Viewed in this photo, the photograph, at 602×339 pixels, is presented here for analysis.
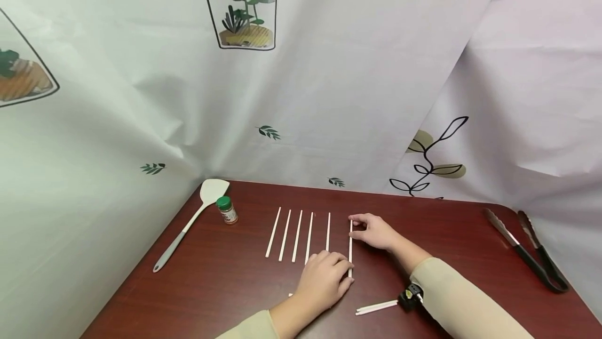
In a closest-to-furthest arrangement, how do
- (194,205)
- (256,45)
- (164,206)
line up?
(256,45)
(164,206)
(194,205)

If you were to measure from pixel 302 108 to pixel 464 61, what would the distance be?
12.60 inches

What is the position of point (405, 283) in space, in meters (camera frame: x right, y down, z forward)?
(0.226, 0.284, 0.489)

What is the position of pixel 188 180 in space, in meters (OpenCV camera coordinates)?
(-0.350, 0.036, 0.644)

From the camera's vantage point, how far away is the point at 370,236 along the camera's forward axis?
51.5 cm

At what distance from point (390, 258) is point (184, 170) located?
1.986 feet

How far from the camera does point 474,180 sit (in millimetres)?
604

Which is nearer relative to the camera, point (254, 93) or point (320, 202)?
point (254, 93)

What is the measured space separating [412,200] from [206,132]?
643 millimetres

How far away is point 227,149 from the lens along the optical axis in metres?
0.63

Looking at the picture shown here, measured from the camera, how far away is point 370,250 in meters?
0.55

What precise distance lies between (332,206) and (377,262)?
0.21 meters

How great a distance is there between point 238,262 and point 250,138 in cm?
34.9

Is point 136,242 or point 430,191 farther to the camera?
point 430,191

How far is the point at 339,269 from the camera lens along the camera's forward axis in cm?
45.1

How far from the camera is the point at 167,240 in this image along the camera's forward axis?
0.57 meters

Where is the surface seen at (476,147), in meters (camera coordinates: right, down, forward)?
(0.420, -0.060, 0.532)

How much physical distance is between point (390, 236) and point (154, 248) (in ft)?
1.94

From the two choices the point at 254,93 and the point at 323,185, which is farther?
the point at 323,185

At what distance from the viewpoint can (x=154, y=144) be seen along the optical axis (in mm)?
498

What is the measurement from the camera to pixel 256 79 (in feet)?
1.48

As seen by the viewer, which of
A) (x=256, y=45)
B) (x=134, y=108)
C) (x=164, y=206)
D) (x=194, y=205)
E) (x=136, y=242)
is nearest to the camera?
(x=256, y=45)

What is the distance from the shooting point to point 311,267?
45.3cm
